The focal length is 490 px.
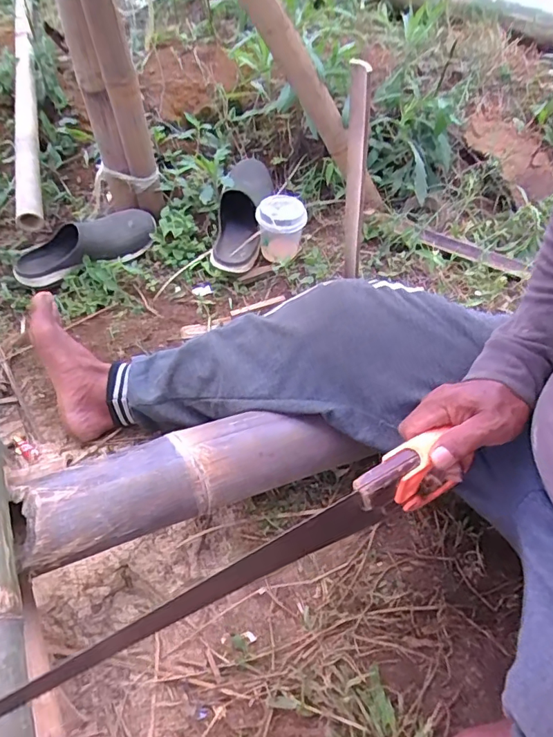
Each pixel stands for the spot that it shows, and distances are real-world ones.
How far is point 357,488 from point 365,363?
0.187 m

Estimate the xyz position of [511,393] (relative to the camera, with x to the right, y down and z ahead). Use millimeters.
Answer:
(207, 22, 433)

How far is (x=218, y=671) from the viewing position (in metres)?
0.539

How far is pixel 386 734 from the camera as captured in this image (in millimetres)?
499

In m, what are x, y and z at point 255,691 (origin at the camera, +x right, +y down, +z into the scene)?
(-0.022, 0.344, 0.524)

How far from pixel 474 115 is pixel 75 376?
3.044 ft

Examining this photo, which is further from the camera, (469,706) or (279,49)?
(279,49)

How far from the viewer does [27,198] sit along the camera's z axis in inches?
33.11

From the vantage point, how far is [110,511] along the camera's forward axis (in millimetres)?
497

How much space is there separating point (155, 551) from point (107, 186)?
0.777 meters

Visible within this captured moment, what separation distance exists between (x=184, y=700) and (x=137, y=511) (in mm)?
214

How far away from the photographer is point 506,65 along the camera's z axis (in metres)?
1.052

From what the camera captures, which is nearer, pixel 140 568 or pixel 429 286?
pixel 140 568

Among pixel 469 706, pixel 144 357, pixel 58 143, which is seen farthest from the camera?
pixel 58 143

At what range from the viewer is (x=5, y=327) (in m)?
0.883

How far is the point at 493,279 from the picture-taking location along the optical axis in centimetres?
85.8

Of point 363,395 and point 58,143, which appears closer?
point 363,395

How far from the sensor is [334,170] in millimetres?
989

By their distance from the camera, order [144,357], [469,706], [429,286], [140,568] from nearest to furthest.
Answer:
1. [469,706]
2. [140,568]
3. [144,357]
4. [429,286]

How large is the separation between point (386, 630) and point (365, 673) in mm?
51

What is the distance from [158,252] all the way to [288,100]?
368mm

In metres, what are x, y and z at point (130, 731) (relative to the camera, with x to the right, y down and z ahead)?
(-0.153, 0.379, 0.514)

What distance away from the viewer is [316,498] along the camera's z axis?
2.166 feet
